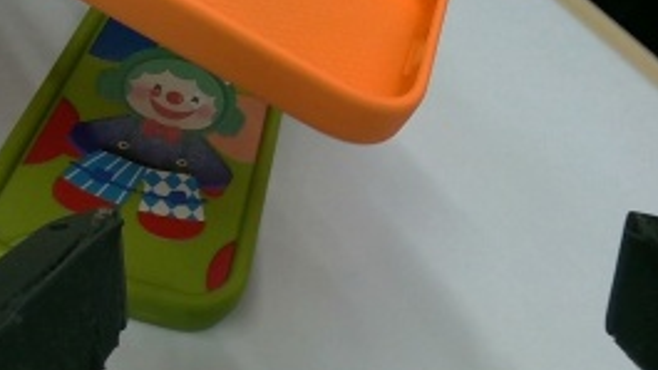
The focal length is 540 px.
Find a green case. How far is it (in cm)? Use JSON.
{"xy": [142, 140], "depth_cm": 16.7}
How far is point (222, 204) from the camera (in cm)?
16.3
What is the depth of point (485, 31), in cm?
30.2
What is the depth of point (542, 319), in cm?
19.6
